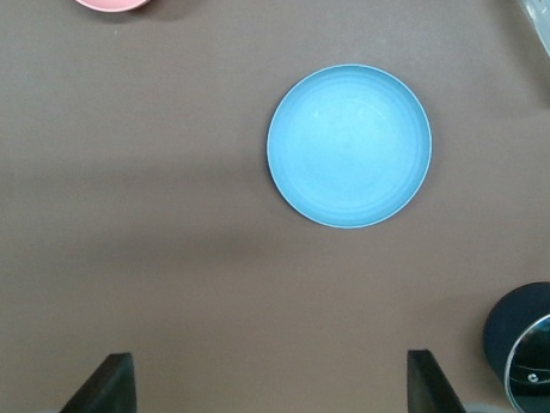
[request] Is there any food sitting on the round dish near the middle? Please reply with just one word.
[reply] No
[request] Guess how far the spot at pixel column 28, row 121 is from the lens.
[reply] roughly 0.588 m
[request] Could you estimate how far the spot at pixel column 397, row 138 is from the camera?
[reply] roughly 0.562 m
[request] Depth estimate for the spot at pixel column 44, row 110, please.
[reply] roughly 0.584 m
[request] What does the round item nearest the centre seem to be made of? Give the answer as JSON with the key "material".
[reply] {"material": "plastic"}
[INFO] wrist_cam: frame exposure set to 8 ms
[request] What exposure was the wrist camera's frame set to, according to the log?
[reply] The frame exposure was set to 8 ms.
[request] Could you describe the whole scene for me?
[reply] A plain brownish-grey surface is seen from above, with a round light blue plate right of centre in the upper half. Parts of other items show at the edges: something pink at the top left, something clear at the top right, and a dark round object with a shiny rim at the lower right. Two dark gripper fingers poke in from the bottom.
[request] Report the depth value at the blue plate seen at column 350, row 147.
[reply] roughly 0.569 m
